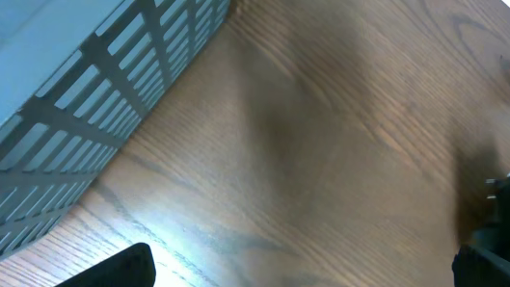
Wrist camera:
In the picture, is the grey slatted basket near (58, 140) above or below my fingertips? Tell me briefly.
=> In the picture, the grey slatted basket near (58, 140) is above the fingertips.
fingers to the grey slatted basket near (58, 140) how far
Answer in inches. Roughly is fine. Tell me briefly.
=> Close to 7 inches.
